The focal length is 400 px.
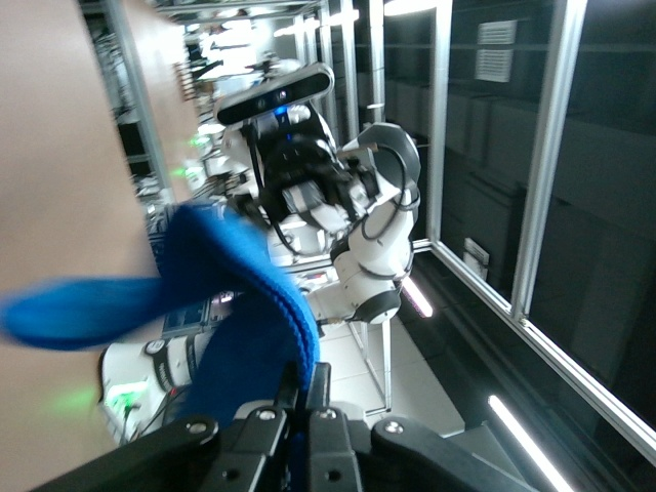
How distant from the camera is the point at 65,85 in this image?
1.028 m

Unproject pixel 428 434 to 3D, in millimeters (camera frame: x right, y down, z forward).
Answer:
(27, 50, 108)

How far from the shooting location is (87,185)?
1049 mm

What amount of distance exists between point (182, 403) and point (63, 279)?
81.9 centimetres

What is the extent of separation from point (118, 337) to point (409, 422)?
0.124 metres

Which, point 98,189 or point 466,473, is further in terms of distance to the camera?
point 98,189

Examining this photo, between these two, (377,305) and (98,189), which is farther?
(98,189)

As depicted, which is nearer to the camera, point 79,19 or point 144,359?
point 144,359

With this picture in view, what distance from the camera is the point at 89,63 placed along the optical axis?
49.37 inches

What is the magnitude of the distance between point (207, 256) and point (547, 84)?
114.1 cm

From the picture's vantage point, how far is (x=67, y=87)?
3.413 ft

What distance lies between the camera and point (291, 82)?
31.5cm

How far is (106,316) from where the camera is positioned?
164 millimetres

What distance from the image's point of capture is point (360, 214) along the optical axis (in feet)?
1.192

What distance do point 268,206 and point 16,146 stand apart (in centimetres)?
69.8

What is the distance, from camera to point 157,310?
164 millimetres

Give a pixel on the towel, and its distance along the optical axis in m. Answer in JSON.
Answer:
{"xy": [247, 319], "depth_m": 0.169}

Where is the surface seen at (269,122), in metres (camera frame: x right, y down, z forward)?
(-0.052, -0.107, 0.331)
